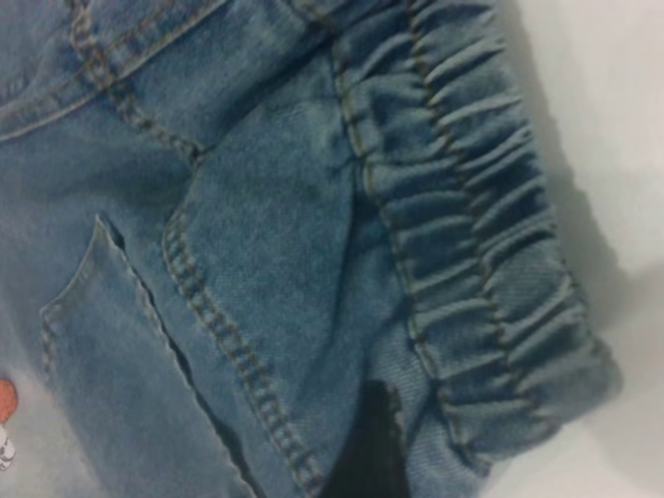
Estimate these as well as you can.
**Question:** Check if point x=126, y=252 is closer to camera than point x=278, y=215. Return a boolean.
**Answer:** False

**Question:** Can you tell how much farther the camera is from point x=383, y=369 than from point x=554, y=237 (mm)?
**Answer:** Approx. 25 millimeters

**Question:** Need depth of the waistband at x=467, y=239 from the camera. I need it in mm.
**Answer:** Approx. 144 millimeters

